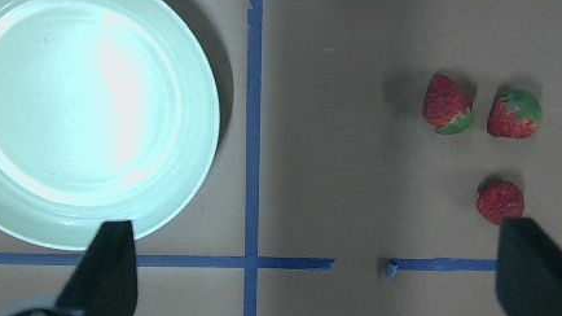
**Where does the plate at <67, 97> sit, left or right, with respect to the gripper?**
left

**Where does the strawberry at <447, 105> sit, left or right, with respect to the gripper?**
right

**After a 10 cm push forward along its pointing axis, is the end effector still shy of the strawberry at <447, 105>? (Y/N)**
Y

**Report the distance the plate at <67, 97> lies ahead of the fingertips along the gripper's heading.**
about 251 mm

